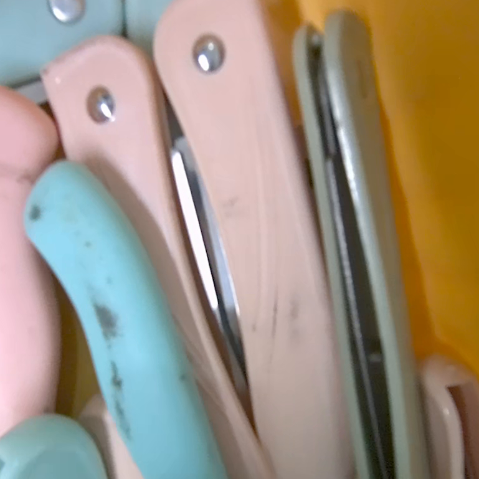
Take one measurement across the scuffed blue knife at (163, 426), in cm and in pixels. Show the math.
Real span ≈ 1.7 cm
Endpoints: (124, 443), (206, 409)
Span in pixels = √((206 - 124)² + (443 - 409)²) = 89 px
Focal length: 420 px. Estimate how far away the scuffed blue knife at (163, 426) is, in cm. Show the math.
Distance from the camera = focal length · real span / span in pixels = 420 · 1.7 / 89 = 8.0 cm
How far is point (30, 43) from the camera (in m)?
0.078
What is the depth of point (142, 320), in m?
0.075
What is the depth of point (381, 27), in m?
0.072
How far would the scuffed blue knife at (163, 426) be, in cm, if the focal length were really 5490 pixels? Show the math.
Distance from the camera = focal length · real span / span in pixels = 5490 · 1.7 / 89 = 104.9 cm
